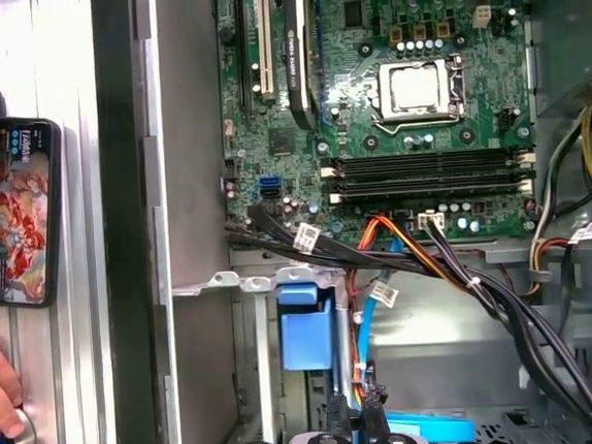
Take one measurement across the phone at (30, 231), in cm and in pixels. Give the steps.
True size ≈ 16.4 cm
Endpoints: (30, 119), (30, 306)
Apparent size = 306 - 119 = 187 px
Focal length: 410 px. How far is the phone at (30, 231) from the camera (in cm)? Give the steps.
Distance from the camera = focal length * true size / apparent size = 410 * 16.4 / 187 = 36.0 cm
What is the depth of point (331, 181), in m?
0.324
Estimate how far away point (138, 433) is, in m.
0.178
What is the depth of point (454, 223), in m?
0.318
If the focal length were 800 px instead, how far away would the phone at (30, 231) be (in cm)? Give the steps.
Distance from the camera = focal length * true size / apparent size = 800 * 16.4 / 187 = 70.2 cm
